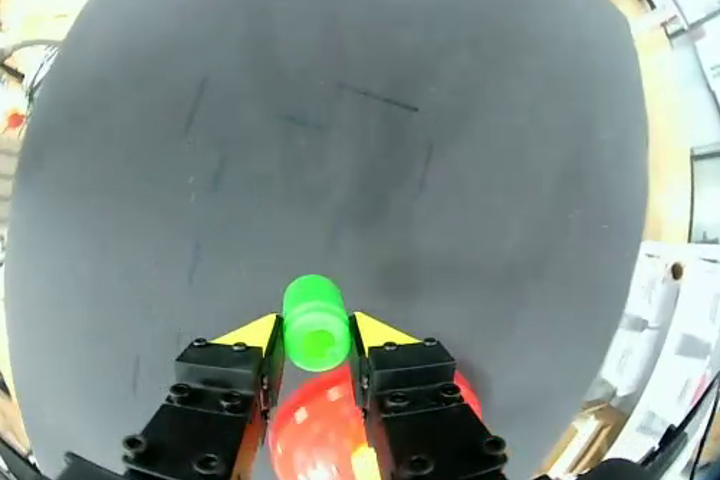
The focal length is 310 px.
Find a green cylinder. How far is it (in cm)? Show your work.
Location: (316, 319)
Edge pixels: (285, 328), (348, 318)
Apparent size = √((348 - 285)² + (328 - 318)²) = 64 px
True size ≈ 2.7 cm
Depth = focal length · true size / apparent size = 310 · 2.7 / 64 = 13.1 cm
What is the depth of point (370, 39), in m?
0.194
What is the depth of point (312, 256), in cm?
19.3
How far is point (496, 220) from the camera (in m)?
0.199
